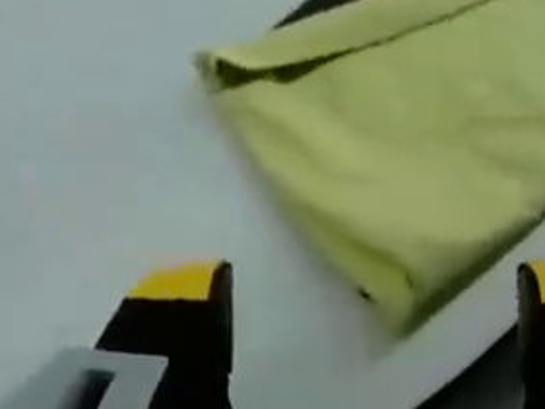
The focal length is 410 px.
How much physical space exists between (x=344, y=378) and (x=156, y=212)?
0.119 meters

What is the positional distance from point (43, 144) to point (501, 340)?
27.2 cm

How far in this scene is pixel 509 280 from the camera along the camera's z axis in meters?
0.175

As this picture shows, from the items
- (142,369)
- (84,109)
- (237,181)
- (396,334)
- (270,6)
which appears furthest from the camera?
(270,6)

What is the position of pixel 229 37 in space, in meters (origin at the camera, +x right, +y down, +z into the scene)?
(-0.031, -0.108, 0.257)

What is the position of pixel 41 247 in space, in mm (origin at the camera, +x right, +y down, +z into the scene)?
(-128, 32, 202)

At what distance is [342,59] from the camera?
23.4 centimetres

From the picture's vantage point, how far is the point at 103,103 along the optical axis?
24.1 centimetres

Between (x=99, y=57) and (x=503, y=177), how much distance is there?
26.6 cm

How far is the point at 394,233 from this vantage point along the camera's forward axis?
0.178 m

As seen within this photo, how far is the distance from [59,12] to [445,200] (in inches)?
12.66

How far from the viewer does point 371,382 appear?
16.4cm

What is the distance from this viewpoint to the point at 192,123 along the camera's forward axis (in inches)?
9.01

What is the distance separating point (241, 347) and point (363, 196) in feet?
0.297

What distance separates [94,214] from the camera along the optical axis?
0.209 m

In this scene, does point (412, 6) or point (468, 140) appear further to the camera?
point (412, 6)

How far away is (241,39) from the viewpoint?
256mm

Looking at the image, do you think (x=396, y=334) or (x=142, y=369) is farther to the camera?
(x=396, y=334)

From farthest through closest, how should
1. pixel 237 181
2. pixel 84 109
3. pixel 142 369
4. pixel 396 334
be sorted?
pixel 84 109, pixel 237 181, pixel 396 334, pixel 142 369

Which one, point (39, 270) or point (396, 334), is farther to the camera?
point (39, 270)

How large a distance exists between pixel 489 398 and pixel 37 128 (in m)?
0.289

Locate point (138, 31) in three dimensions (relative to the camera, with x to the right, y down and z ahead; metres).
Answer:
(-0.101, -0.115, 0.266)

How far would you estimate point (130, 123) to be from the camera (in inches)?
9.14
